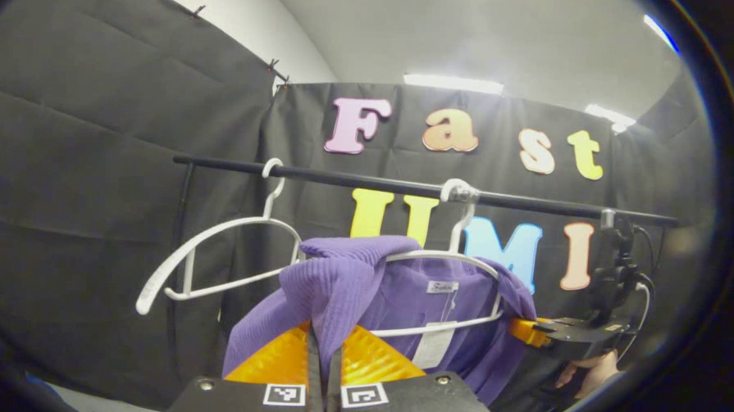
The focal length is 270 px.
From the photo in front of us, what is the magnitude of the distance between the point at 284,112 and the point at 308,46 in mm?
1259

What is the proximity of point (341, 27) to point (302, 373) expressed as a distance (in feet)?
7.889

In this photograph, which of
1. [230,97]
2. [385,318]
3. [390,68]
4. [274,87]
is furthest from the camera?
[390,68]

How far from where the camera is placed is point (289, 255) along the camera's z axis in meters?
0.964

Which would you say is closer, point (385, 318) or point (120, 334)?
point (385, 318)

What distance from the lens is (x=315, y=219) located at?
102.8 cm

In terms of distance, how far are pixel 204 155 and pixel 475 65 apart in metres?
2.430

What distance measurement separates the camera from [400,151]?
1.040 metres

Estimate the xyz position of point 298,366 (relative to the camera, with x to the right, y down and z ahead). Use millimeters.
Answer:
(-23, 74, 84)

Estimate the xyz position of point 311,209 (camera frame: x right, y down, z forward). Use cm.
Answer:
(-22.3, 1.6, 103.4)

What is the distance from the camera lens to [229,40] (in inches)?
34.03

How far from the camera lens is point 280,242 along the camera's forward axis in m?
0.973

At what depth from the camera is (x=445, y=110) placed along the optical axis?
1.049m

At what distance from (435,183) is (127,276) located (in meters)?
1.204

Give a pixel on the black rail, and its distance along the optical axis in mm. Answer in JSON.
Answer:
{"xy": [413, 187], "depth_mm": 317}

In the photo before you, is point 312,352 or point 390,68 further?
point 390,68

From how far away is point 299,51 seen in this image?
5.513 feet

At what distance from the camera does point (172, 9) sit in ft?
1.750
